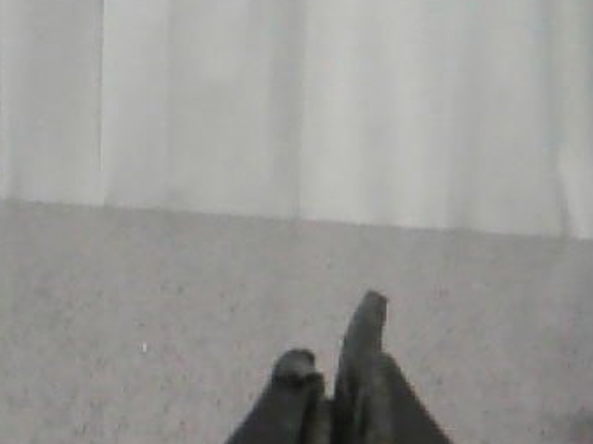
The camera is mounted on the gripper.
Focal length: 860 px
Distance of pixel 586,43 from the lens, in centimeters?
The camera is 74.7 cm from pixel 586,43.

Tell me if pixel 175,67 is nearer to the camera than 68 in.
Yes.

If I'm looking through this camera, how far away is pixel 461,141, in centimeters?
Roughly 78.0 cm.

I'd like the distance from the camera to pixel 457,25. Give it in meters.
0.750 m, roughly.

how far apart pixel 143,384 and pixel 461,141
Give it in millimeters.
Roughly 423 mm.

